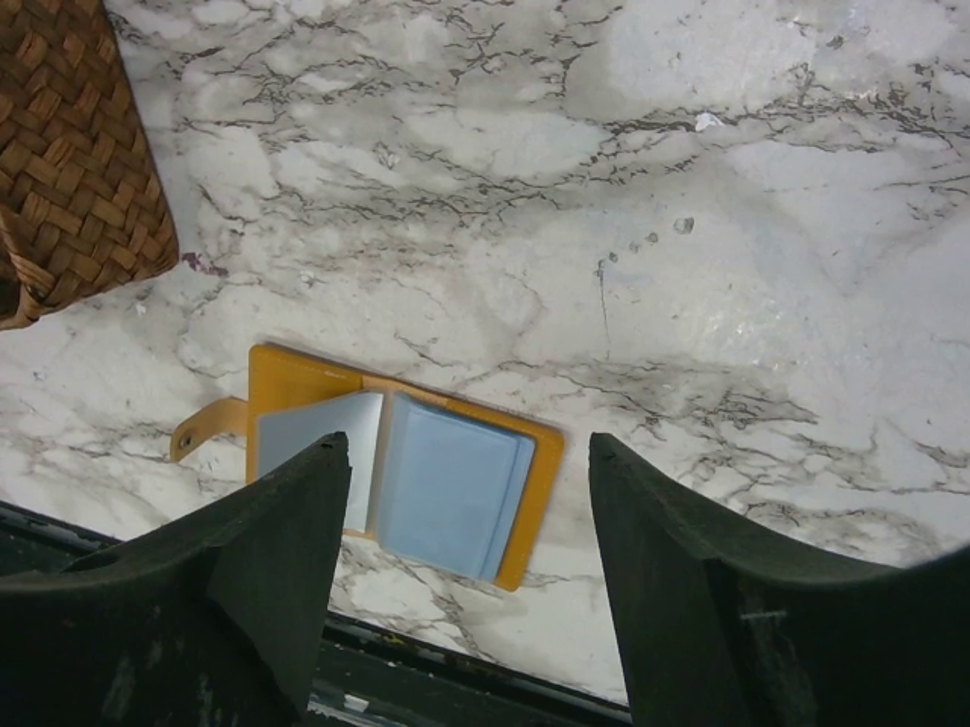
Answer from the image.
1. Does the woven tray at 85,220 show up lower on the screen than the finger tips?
No.
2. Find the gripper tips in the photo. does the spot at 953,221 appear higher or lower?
Higher.
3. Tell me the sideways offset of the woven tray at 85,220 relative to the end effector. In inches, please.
6.1 inches to the left.
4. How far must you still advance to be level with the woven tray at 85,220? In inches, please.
4.6 inches.
